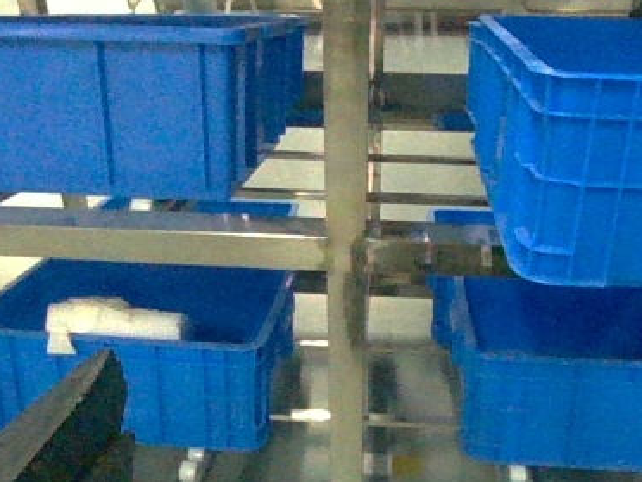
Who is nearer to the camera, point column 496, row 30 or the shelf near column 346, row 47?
The shelf near column 346, row 47, by the look of it.

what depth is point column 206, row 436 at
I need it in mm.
Looks like 967 mm.

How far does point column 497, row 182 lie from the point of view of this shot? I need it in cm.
About 64.3 cm.

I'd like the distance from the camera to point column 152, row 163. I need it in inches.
Approximately 27.9 in.

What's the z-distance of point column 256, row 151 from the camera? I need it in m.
0.788 m.

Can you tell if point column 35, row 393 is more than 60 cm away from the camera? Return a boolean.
true

